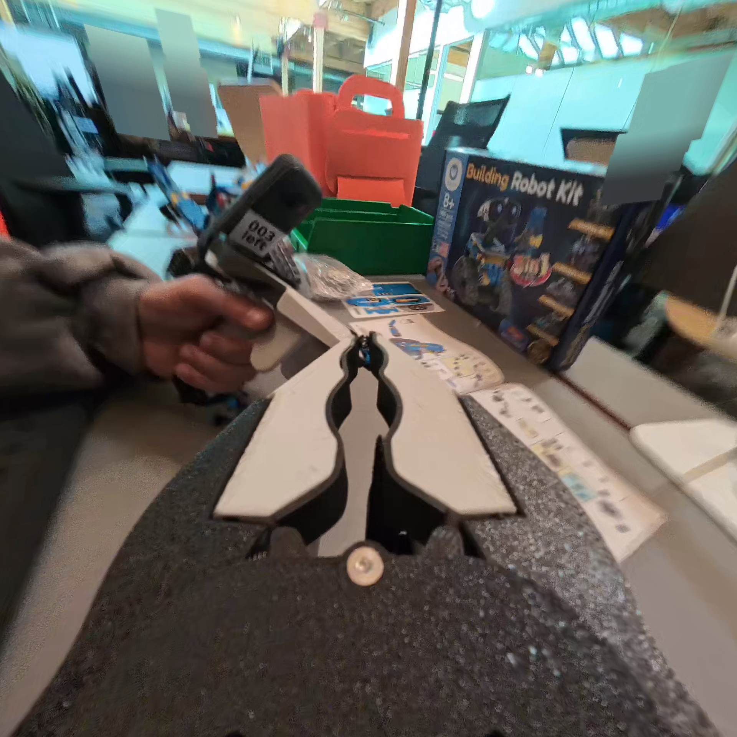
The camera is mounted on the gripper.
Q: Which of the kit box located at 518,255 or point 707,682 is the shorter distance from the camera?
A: Between point 707,682 and the kit box located at 518,255, the nearer to the camera turns out to be point 707,682.
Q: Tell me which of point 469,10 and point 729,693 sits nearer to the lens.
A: Out of point 469,10 and point 729,693, closest to the camera is point 729,693.
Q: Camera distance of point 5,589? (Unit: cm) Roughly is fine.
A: Measured from the camera, point 5,589 is 15 centimetres away.
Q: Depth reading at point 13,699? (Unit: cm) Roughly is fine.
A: Relative to the camera, point 13,699 sits at a depth of 13 centimetres.
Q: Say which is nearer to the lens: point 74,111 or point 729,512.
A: Of the two, point 74,111 and point 729,512, the one nearest the camera is point 729,512.
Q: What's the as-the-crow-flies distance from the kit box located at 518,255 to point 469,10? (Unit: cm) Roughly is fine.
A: The kit box located at 518,255 and point 469,10 are 665 centimetres apart.
